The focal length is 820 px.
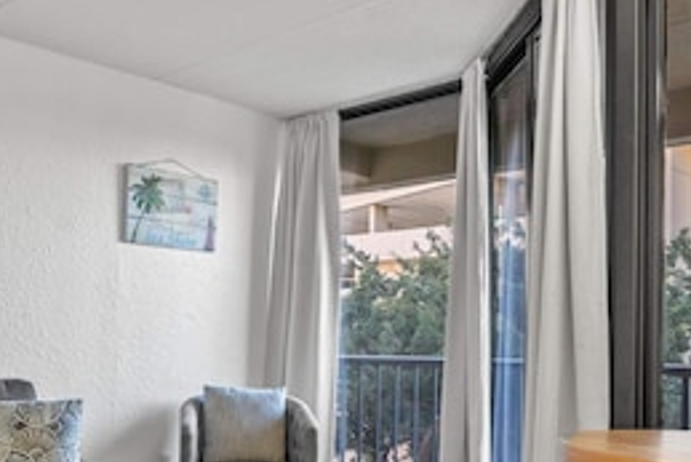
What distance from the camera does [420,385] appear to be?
4.50 m

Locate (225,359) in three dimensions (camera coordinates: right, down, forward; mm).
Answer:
(-667, 714, 4461)

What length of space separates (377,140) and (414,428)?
163cm

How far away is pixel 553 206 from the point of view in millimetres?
2773

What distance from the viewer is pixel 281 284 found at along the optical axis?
464 centimetres

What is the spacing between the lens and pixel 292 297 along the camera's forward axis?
4580mm

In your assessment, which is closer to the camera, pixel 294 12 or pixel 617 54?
pixel 617 54

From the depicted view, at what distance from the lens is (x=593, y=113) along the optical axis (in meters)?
2.72

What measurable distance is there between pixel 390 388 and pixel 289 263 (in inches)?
35.6

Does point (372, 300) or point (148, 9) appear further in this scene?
point (372, 300)

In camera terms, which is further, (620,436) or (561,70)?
(561,70)

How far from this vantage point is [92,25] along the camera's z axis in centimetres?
359

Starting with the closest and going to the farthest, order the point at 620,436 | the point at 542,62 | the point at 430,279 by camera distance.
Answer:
1. the point at 620,436
2. the point at 542,62
3. the point at 430,279

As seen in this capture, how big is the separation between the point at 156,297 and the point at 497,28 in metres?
2.04

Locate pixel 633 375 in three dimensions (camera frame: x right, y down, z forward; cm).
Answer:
(84, 43, 245)

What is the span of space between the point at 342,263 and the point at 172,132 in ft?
3.74

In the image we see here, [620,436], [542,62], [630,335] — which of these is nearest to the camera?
[620,436]

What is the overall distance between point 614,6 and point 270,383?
2.73m

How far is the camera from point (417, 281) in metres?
4.47

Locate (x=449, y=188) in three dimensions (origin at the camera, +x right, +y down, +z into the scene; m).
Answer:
(0.51, -0.19, 4.29)

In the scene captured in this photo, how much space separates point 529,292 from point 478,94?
52.8 inches

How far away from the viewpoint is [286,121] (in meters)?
4.92

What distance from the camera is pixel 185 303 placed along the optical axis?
14.1ft
